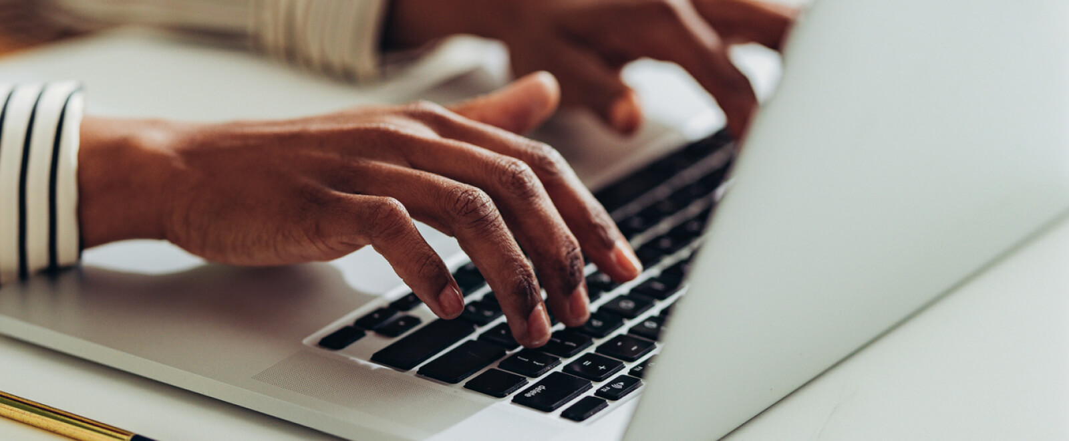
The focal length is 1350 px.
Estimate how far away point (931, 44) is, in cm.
50.3
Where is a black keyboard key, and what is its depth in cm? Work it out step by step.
Position in the image: (423, 344)
Edges: (375, 362), (473, 325)
Span in pixels = √((473 − 375)² + (362 − 325)²) = 105 px
Physical span ≈ 3.8 cm
Depth = focal length × physical span ÷ span in pixels = 1350 × 3.8 ÷ 105 = 48.9 cm
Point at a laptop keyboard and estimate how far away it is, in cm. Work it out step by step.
Position in the image: (588, 347)
Edges: (427, 379), (729, 161)
Span in pixels = √((729 − 427)² + (379 − 161)²) = 372 px
Physical span ≈ 14.1 cm
Depth = focal length × physical span ÷ span in pixels = 1350 × 14.1 ÷ 372 = 51.2 cm
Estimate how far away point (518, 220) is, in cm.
52.2
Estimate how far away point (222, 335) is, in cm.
50.4
